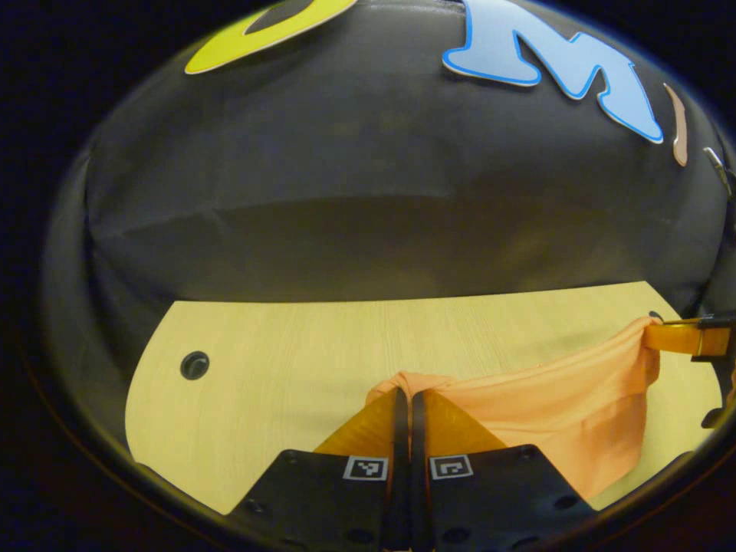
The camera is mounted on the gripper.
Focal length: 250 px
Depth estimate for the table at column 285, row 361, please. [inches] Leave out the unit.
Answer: 11.5
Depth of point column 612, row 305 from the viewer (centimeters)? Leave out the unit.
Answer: 30.1
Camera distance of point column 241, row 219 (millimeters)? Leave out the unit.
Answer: 307
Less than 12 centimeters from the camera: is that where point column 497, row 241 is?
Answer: No.
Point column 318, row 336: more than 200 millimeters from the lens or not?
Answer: Yes.
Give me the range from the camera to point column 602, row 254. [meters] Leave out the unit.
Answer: 0.296
